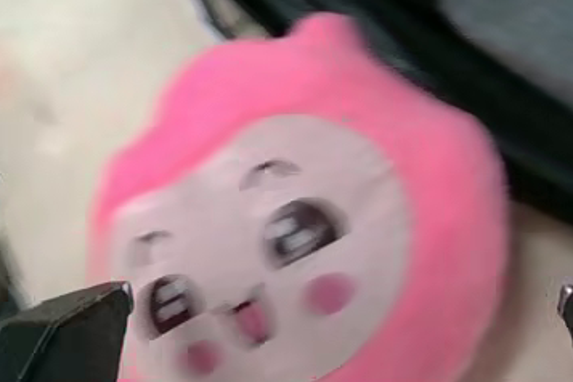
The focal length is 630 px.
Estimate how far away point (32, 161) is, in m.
0.21
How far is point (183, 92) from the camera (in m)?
0.15
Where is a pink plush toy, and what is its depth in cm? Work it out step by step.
Pixel: (302, 225)
Edges: (93, 275), (504, 210)
Span in pixels = √((504 − 93)² + (275 − 210)²) = 416 px
True span ≈ 9.0 cm
Distance from the camera = focal length × true span / span in pixels = 630 × 9.0 / 416 = 13.6 cm
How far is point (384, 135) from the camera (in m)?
0.13
